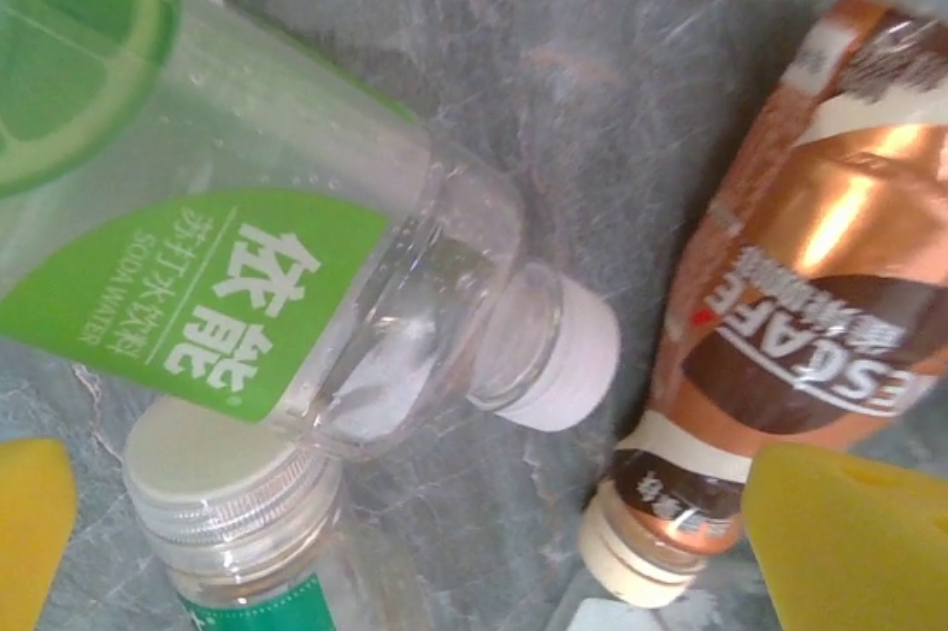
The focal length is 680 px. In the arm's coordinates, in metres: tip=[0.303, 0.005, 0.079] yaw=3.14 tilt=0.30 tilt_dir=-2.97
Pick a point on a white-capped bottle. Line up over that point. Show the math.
White-capped bottle: at (228, 506)
Where the gripper would land: (380, 409)
Gap right in the image ≈ -0.026 m
Gap up in the image ≈ -0.023 m
Image right, in the arm's axes = (cos(yaw), sin(yaw)) = (cos(3.14), sin(3.14)) = (-1.000, 0.002)
Image up, in the arm's axes = (-sin(yaw), cos(yaw)) = (-0.002, -1.000)
Move = gap right × image right + gap up × image up = -0.026 × (-1.000, 0.002) + (-0.023) × (-0.002, -1.000) = (0.026, 0.023) m
New position = tip + move = (0.303, 0.005) + (0.026, 0.023) = (0.329, 0.028) m
Distance to move = √(0.026² + 0.023²) = 0.035 m
Lined up before the move (within 0.02 m)? 0.035 ≥ 0.02, so no
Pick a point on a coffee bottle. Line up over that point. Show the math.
Coffee bottle: at (797, 324)
Where the gripper would land: (380, 409)
Gap right in the image ≈ 0.091 m
Gap up in the image ≈ -0.007 m (measured in the arm's xy plane; from this camera angle, the point appears above the landing spot)
Image right, in the arm's axes = (cos(yaw), sin(yaw)) = (cos(3.14), sin(3.14)) = (-1.000, 0.002)
Image up, in the arm's axes = (-sin(yaw), cos(yaw)) = (-0.002, -1.000)
Move = gap right × image right + gap up × image up = 0.091 × (-1.000, 0.002) + (-0.007) × (-0.002, -1.000) = (-0.091, 0.007) m
New position = tip + move = (0.303, 0.005) + (-0.091, 0.007) = (0.212, 0.012) m
Distance to move = √((-0.091)² + 0.007²) = 0.091 m
Lined up before the move (within 0.02 m)? 0.091 ≥ 0.02, so no
